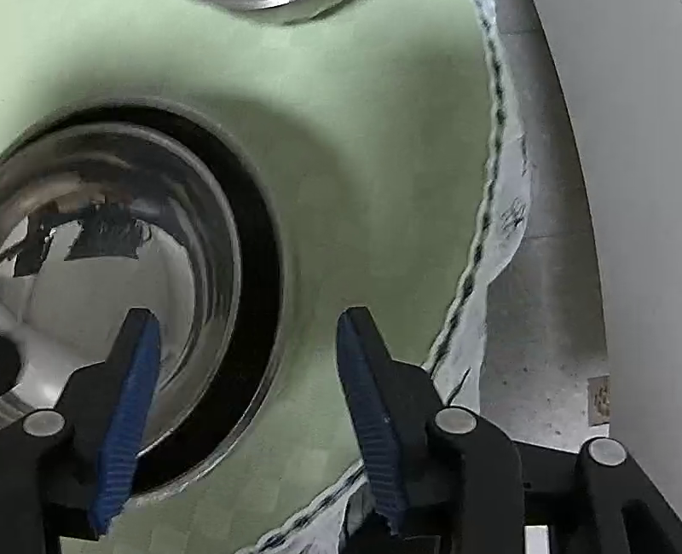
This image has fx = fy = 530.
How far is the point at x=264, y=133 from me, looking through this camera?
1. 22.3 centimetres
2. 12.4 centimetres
1
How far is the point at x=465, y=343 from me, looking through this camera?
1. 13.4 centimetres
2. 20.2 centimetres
2
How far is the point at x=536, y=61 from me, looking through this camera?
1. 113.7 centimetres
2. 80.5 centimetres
1
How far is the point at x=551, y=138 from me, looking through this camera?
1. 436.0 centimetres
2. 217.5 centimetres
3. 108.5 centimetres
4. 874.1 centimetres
3
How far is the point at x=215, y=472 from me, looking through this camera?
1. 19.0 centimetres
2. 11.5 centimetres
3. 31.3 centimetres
1
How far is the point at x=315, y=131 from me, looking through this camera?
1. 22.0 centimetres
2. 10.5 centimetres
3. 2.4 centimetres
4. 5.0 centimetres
1
